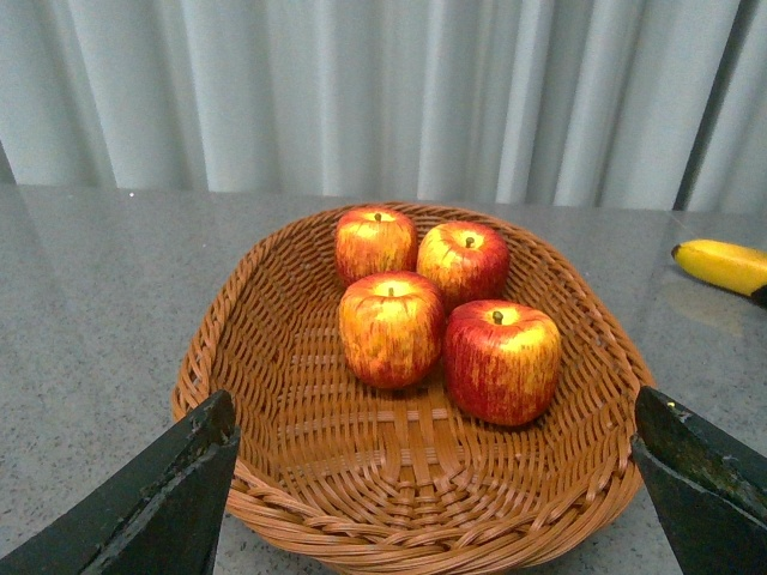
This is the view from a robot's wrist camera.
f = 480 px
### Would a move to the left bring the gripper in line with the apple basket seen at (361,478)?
Yes

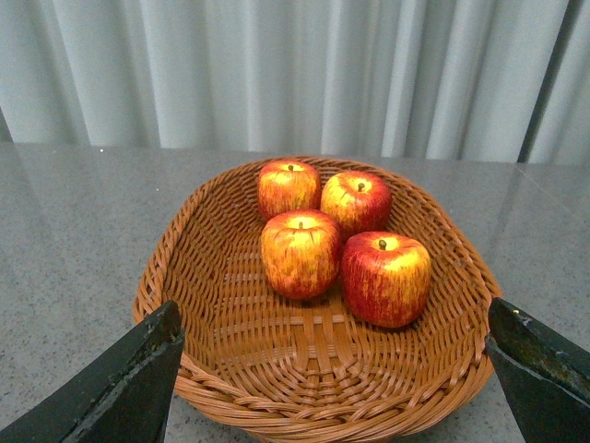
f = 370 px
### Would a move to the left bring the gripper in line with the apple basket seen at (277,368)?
Yes

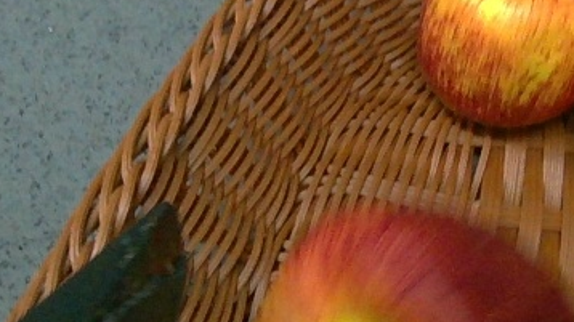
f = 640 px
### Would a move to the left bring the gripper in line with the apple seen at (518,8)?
No

